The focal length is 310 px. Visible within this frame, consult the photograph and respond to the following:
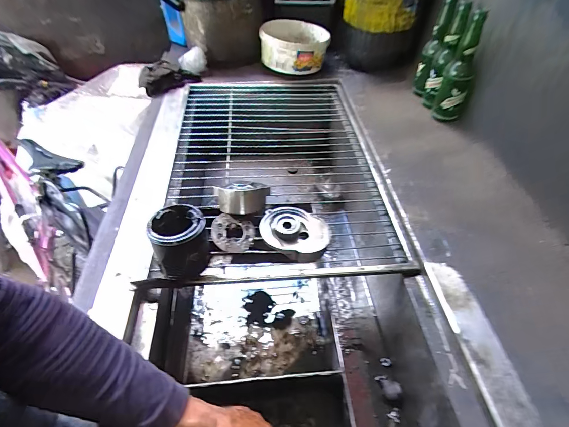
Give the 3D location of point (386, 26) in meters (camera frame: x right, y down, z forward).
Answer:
(0.265, -0.485, 0.800)

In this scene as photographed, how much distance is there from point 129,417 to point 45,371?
0.09 metres

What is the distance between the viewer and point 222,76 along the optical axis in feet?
3.09

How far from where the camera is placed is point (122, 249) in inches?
21.46

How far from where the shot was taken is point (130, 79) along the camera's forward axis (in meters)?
1.24

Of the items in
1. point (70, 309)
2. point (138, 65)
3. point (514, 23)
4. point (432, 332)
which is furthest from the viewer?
point (138, 65)

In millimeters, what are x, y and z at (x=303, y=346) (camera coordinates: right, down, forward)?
(36, 253, 583)

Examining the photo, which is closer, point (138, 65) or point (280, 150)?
point (280, 150)

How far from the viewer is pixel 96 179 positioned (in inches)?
37.61

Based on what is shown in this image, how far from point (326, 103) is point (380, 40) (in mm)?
236

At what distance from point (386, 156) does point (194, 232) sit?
434mm

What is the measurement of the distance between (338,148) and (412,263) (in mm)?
319

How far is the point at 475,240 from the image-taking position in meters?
0.50

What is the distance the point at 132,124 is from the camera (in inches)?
40.43

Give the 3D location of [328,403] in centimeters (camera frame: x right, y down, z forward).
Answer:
(7.2, 31.1, 50.5)

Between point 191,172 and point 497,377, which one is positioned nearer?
point 497,377

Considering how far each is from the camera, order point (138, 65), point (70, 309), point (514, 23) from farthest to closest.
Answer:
point (138, 65) → point (514, 23) → point (70, 309)

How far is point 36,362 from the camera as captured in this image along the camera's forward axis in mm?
278

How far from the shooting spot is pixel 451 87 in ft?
2.19

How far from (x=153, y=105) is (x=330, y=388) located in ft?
2.43

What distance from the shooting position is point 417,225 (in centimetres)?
51.8

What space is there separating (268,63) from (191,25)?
242mm

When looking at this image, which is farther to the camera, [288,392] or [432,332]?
[288,392]
